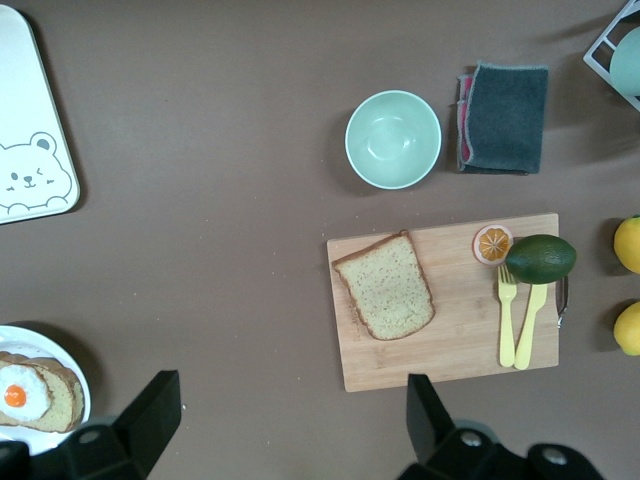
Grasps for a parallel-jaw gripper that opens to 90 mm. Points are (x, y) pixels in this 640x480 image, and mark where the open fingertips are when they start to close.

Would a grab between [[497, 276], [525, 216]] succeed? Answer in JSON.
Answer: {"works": false, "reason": "slips"}

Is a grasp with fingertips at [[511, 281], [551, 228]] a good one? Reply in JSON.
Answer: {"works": true}

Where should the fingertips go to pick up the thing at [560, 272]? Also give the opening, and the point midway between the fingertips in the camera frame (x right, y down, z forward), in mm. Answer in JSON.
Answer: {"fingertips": [[520, 287], [553, 228]], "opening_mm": 90, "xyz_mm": [292, 23, 523]}

